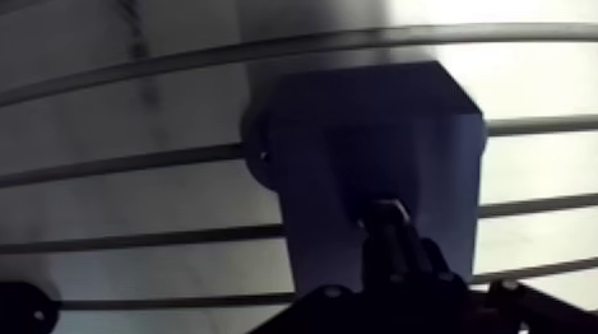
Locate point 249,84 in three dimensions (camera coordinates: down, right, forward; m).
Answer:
(-0.039, -0.024, 0.230)

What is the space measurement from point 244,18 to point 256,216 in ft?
0.35

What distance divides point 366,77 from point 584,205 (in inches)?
6.31

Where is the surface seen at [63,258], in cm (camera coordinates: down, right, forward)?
(5.7, -15.2, 28.5)

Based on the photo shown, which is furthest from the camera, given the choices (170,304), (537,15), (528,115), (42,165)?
(170,304)

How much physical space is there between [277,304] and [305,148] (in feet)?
0.51

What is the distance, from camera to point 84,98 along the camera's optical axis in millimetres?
234

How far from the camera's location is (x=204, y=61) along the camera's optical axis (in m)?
0.23

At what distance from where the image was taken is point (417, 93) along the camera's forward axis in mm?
185

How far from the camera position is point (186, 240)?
0.28m

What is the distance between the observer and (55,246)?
28.5cm

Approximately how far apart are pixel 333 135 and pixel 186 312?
18.8cm

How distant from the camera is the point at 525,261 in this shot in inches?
10.76

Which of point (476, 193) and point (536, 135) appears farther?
point (536, 135)

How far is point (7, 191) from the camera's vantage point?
0.863ft

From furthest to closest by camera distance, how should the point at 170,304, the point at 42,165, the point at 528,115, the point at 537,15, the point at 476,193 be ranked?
the point at 170,304 → the point at 42,165 → the point at 528,115 → the point at 537,15 → the point at 476,193

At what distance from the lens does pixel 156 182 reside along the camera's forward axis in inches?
10.11

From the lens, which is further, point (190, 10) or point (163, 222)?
point (163, 222)

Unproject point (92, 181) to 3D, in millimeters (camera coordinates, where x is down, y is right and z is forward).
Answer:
(7, -116, 258)

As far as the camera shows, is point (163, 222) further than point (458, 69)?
Yes

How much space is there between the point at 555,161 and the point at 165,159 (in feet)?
0.69

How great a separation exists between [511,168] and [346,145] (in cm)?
12.3

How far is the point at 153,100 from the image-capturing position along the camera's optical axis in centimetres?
23.4
